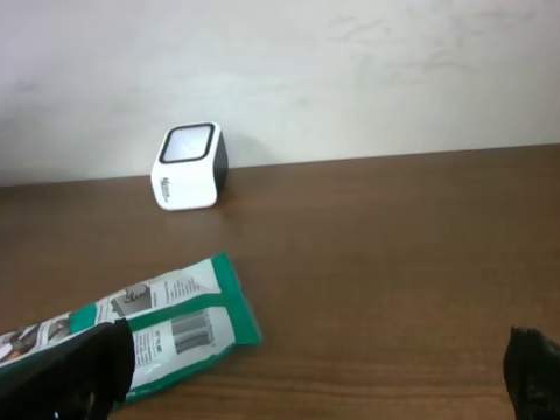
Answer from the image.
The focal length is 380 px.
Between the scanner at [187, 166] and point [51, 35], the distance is 0.31 m.
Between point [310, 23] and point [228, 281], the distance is 0.37 m.
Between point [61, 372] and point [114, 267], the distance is 0.41 m.
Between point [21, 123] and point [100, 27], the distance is 0.25 m.
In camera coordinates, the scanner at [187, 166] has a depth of 0.53 m.
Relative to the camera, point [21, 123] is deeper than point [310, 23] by 0.17 m.
